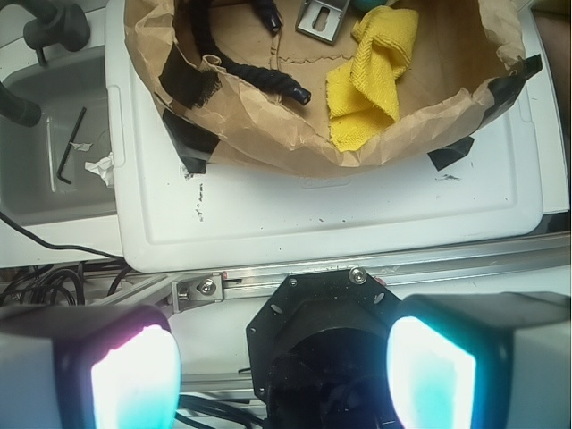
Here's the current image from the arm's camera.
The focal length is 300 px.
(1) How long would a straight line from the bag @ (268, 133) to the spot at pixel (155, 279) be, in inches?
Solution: Just about 9.2 in.
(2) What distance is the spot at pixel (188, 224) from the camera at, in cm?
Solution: It's about 32.1 cm away.
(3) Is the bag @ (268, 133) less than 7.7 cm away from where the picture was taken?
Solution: no
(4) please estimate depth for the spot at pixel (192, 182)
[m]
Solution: Roughly 0.319 m from the viewpoint.
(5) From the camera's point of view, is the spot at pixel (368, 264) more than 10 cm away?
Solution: yes
